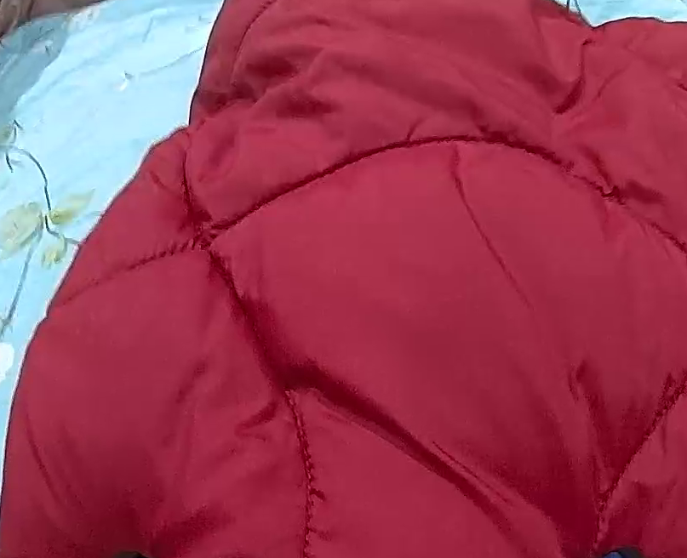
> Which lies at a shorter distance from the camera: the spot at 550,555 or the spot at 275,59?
the spot at 550,555
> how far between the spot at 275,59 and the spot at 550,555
5.8 inches
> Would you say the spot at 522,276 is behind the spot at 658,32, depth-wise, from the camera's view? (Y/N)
N
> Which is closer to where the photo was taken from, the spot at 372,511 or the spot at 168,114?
the spot at 372,511
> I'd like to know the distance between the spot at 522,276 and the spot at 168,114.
10.1 inches
